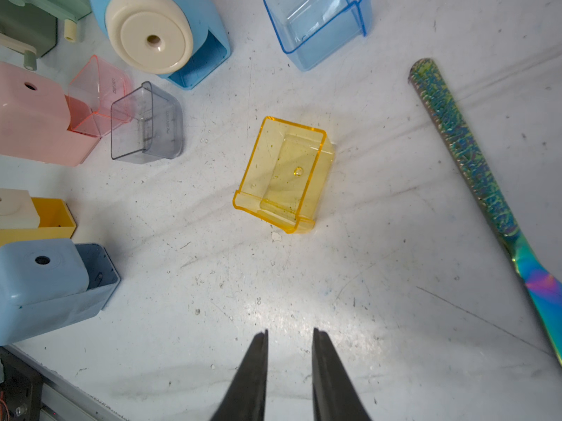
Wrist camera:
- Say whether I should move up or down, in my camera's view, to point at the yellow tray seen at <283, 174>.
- Up.
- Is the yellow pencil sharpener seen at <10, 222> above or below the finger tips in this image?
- Above.
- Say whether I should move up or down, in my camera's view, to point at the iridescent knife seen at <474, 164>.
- Up.
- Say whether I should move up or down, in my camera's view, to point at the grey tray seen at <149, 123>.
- Up.
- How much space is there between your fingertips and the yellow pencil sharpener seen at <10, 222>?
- 11.7 inches.
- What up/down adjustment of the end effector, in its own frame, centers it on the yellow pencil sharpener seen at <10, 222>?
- 0.8 inches down.
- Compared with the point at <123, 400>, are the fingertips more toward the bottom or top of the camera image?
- Top.
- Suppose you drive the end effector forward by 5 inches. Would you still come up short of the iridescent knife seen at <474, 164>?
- No.
